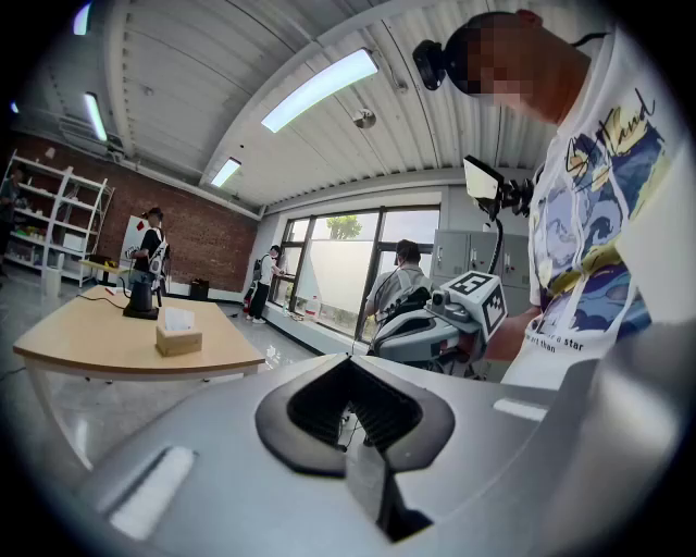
Q: How far from the spot at x=297, y=208 is the spot at x=324, y=242, in cm? No need to be exact.
A: Approx. 112 cm
Q: What depth would a depth sensor at the camera report for the spot at x=333, y=259, in cm? No need to be exact.
A: Approx. 298 cm
Q: If I'm looking through this camera, how far away is the spot at x=237, y=219, in cm? No need to be exact.
A: Approx. 381 cm
Q: The spot at x=456, y=150 and the spot at x=333, y=259: distance, in cm? No need to be exact.
A: Approx. 246 cm
